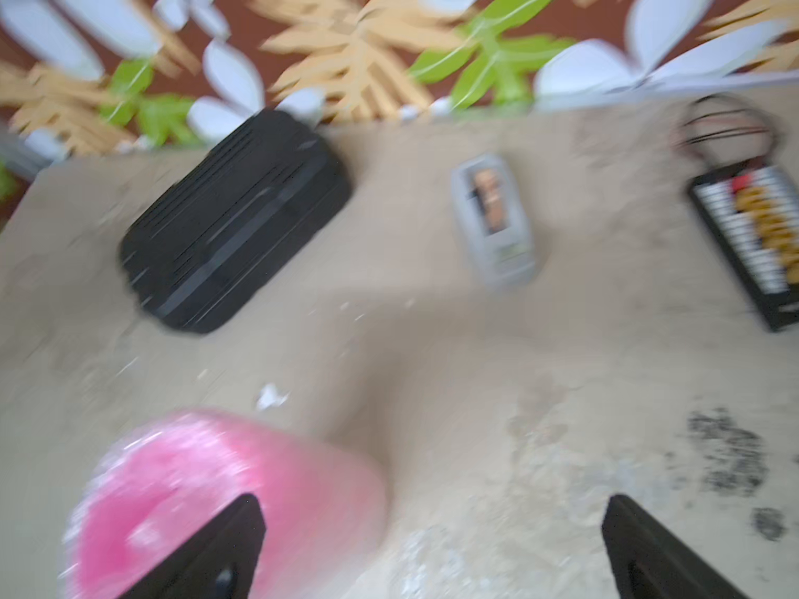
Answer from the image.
> Would the horizontal pixel coordinate of the centre be larger than that of the black oval padded case seen at column 235, row 218?
yes
> If the two vertical halves of the frame changed places, would the black oval padded case seen at column 235, row 218 be found to the right of the centre line?
yes
